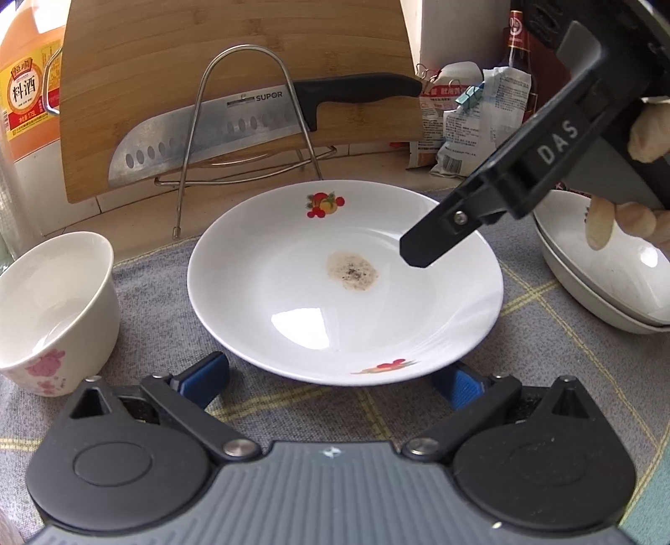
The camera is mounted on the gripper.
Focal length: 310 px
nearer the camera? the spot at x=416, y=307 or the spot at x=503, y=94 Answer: the spot at x=416, y=307
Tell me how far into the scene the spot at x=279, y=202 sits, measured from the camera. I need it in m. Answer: ~0.227 m
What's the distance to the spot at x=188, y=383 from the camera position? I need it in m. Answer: ~0.101 m
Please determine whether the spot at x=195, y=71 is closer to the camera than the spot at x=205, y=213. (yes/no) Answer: yes
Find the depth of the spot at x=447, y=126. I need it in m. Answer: ~0.307 m
